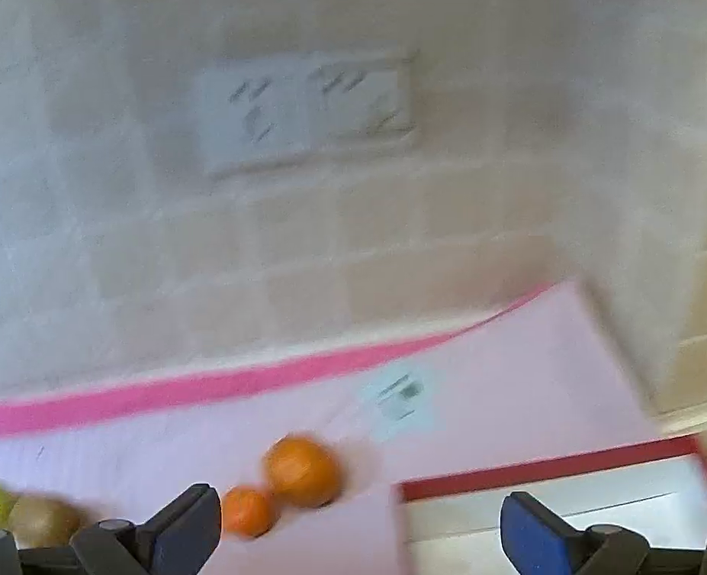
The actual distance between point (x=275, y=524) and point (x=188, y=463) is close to 10.1 cm.
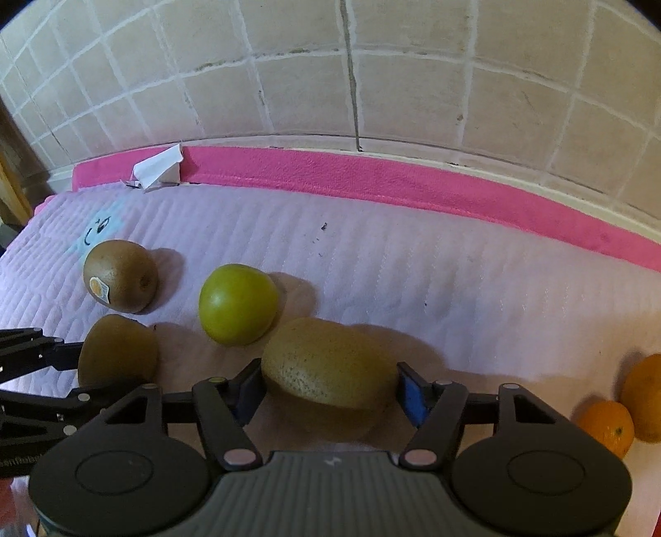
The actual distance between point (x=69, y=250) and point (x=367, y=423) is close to 31.0 cm.
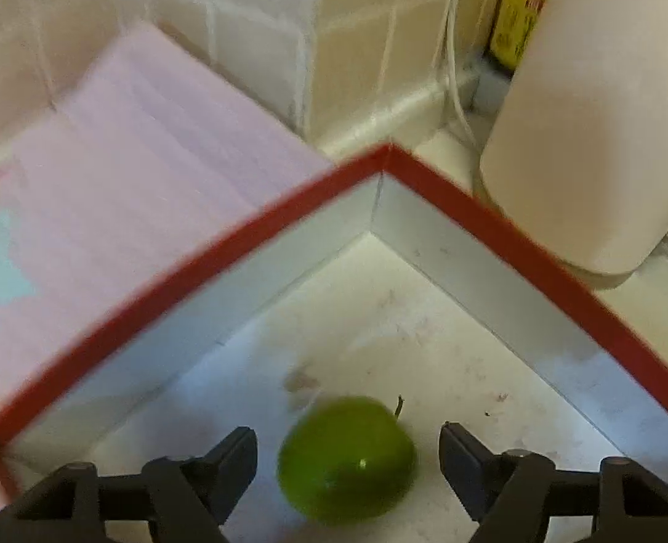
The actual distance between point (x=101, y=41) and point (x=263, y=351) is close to 28.0 cm.
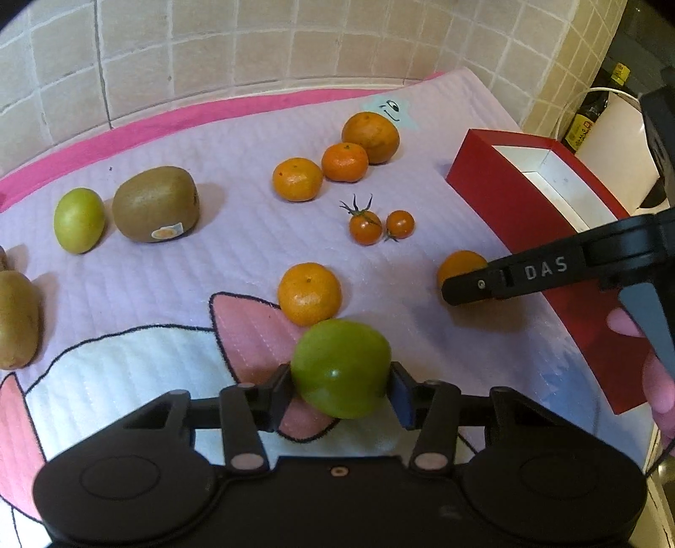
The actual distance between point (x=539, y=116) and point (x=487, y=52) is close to 13.7 cm.
